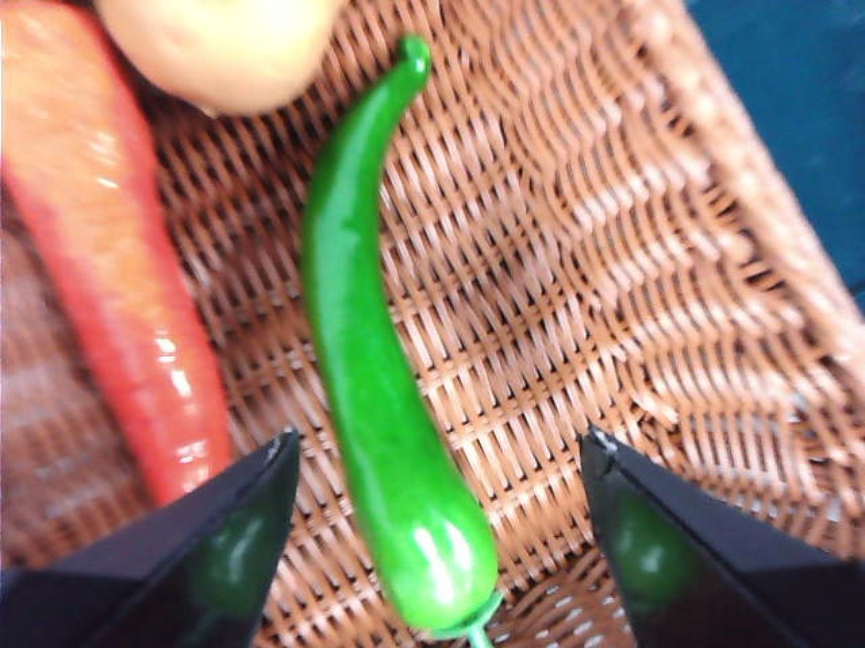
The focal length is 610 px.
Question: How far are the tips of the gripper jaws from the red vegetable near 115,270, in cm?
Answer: 9.2 cm

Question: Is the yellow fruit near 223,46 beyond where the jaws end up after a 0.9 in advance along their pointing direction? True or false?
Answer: true

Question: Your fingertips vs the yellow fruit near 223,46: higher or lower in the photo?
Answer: lower

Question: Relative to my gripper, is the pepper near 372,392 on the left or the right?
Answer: left

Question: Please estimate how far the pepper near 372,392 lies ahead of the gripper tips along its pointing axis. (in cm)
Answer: 2.5 cm

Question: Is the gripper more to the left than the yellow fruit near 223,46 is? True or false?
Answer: false

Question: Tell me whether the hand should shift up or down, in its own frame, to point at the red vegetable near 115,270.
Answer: up

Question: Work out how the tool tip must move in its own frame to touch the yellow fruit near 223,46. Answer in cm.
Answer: 5.3 cm to the left / 8.3 cm up / 4.9 cm forward

